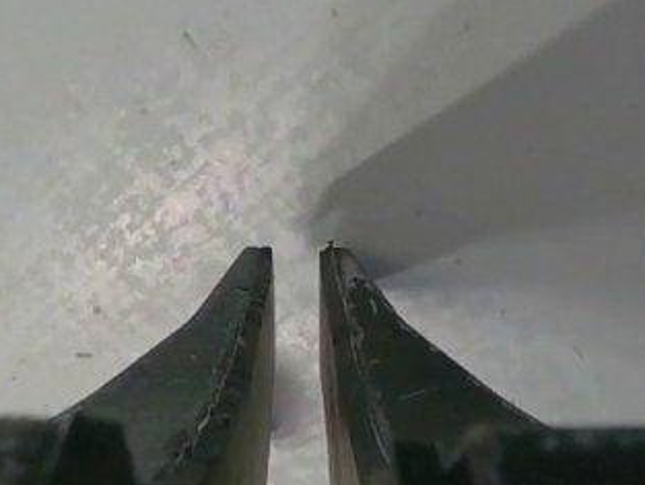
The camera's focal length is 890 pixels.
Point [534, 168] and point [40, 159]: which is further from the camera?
Point [40, 159]
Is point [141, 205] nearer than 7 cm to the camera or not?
No
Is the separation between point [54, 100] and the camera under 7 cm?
No
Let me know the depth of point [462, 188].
Approx. 13.2 cm
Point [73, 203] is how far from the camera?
Approx. 18.1 cm
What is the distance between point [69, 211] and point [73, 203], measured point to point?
Approx. 0.3 cm
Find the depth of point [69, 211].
Approx. 18.3 cm
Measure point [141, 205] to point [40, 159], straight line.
Approx. 2.6 cm
